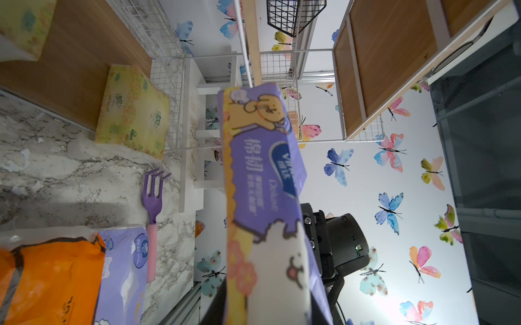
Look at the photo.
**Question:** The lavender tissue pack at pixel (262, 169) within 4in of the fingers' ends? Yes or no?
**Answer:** yes

